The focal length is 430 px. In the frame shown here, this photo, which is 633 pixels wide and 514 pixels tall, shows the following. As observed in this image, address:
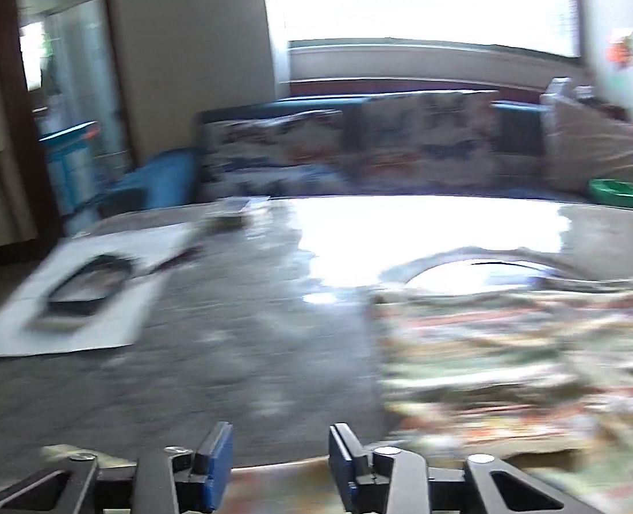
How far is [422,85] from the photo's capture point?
7.058 feet

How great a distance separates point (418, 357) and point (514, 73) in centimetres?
276.0

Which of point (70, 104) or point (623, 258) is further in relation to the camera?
point (70, 104)

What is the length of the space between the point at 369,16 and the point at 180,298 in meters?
2.645

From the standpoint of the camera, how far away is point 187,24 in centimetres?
180.4

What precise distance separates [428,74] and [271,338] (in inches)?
99.63

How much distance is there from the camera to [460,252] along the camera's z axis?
481 mm

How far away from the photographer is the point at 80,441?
24.4 cm

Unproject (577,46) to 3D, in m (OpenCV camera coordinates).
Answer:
(1.867, -1.591, 2.383)

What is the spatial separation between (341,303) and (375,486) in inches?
11.79

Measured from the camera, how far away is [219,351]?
13.12 inches

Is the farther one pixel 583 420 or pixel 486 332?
pixel 486 332

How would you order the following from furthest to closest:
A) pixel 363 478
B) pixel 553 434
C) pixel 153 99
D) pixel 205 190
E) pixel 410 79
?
1. pixel 410 79
2. pixel 153 99
3. pixel 205 190
4. pixel 553 434
5. pixel 363 478

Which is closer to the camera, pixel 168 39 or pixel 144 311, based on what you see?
pixel 144 311

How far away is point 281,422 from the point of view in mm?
261

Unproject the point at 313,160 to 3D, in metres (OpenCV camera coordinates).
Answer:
(-0.008, -0.424, 1.840)

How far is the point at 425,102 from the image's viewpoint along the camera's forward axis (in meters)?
1.770

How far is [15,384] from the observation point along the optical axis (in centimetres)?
29.8

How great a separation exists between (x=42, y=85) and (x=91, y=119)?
0.624 metres

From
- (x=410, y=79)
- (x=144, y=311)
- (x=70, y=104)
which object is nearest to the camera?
(x=144, y=311)

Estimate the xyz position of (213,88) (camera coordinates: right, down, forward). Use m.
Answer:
(-0.482, -0.837, 1.944)

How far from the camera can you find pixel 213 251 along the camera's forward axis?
0.512 metres

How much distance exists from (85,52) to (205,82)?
2.436m
